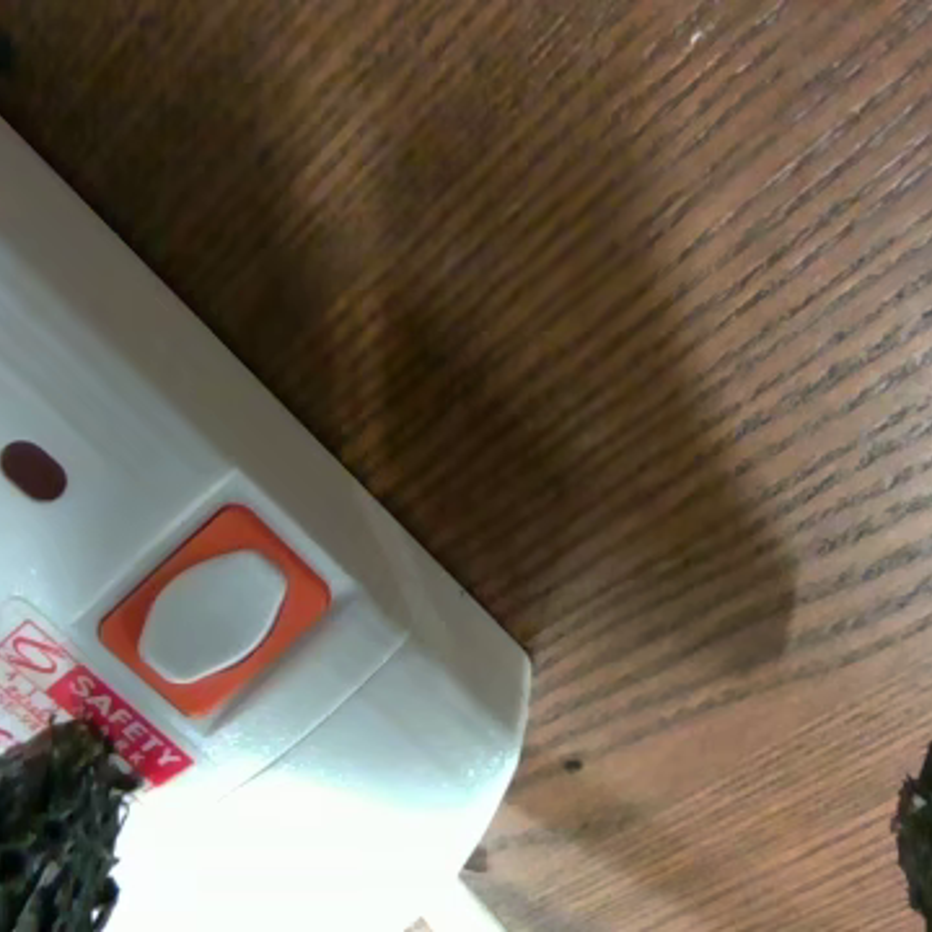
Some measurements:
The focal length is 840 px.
Is the orange-red switch located at <226, 604> small enough across to fit a 3 cm opening? Reply YES or NO.
YES
how big is the orange-red switch located at <226, 604> lengthwise
Round it.
Around 2 cm, longest side.
